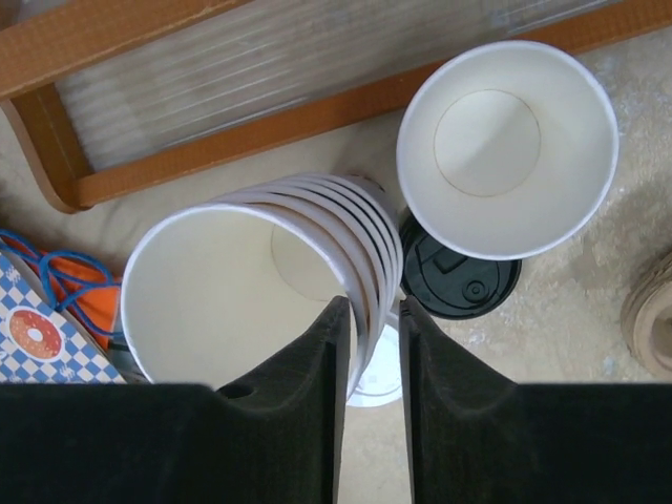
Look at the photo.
Out of the surface at (x=127, y=281) and the surface at (x=618, y=366), the one further from the camera is the surface at (x=618, y=366).
The surface at (x=595, y=28) lies at a distance from the surface at (x=247, y=354) of about 25.9 centimeters.
Relative to the camera, the surface at (x=595, y=28) sits at a depth of 24.7 centimeters.
The distance between the lens and the surface at (x=308, y=299) is 26.7 centimeters.
Judging by eye, the surface at (x=331, y=339) is 10.5 centimeters from the camera.
